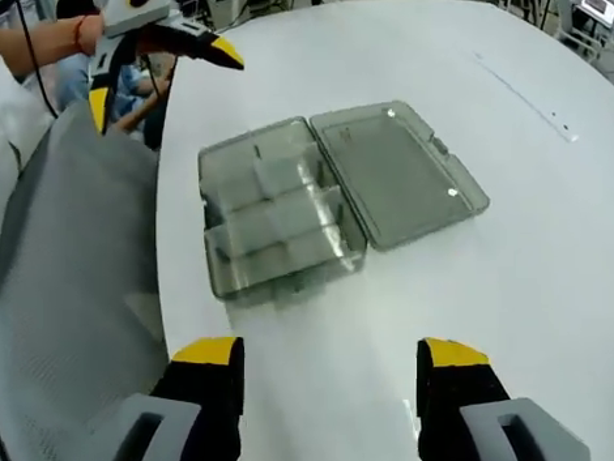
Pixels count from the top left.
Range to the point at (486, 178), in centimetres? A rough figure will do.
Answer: Approximately 25 cm
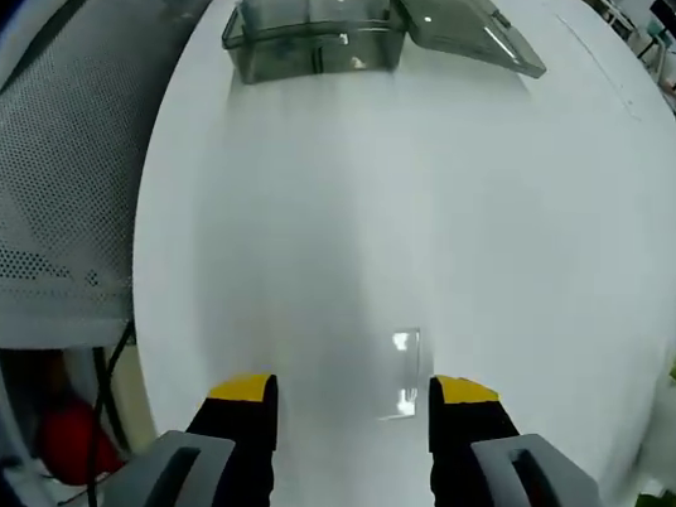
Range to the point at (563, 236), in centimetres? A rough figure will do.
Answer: Approximately 13 cm
